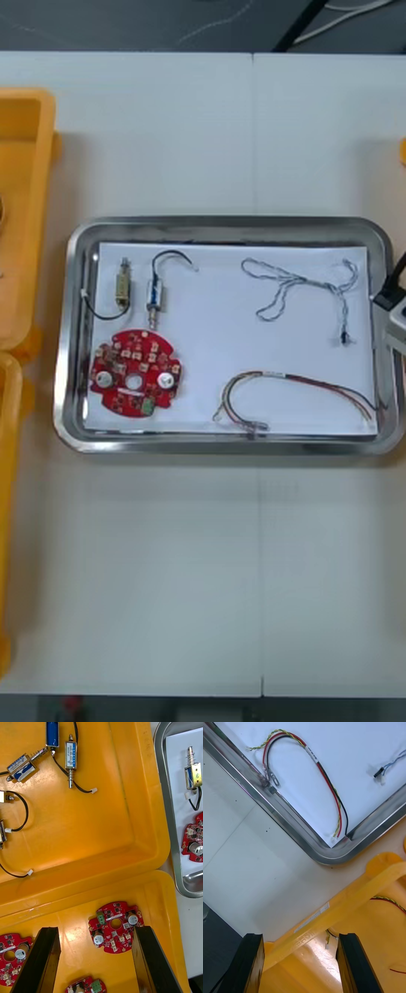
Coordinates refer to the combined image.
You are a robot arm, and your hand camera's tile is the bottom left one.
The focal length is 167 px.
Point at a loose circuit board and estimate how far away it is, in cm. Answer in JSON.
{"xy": [114, 927], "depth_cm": 28.1}
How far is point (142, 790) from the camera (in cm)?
18.2
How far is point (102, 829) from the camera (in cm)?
24.2
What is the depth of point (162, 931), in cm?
25.4
